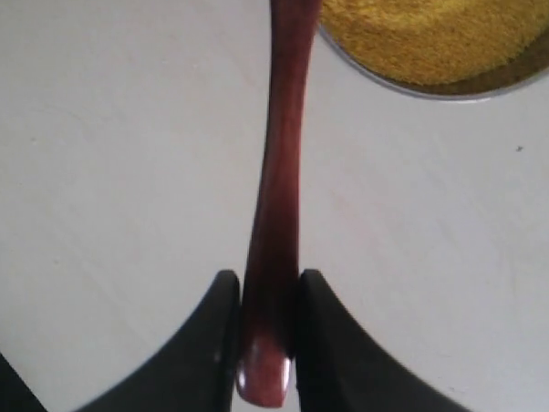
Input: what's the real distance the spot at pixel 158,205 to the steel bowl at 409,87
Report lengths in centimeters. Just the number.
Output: 15.9
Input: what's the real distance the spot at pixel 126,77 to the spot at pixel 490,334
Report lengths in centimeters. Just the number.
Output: 26.8
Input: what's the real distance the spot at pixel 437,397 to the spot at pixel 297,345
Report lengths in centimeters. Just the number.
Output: 4.3
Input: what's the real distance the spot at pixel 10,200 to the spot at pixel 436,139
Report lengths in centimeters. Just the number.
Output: 25.5
